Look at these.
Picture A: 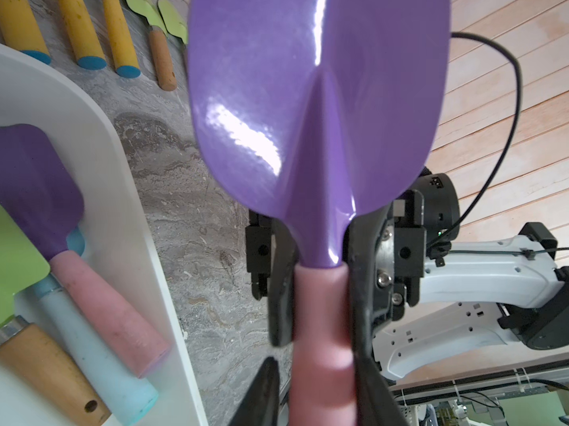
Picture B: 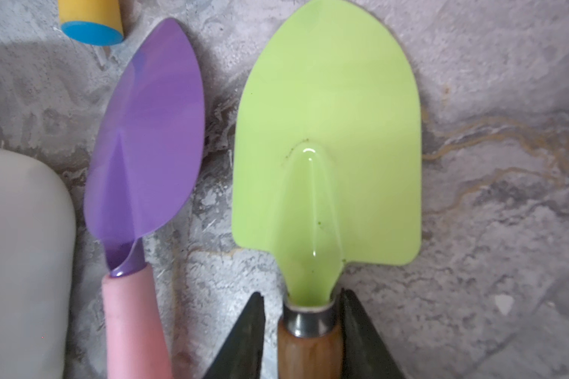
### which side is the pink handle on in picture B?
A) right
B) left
B

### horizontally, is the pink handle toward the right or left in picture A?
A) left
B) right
A

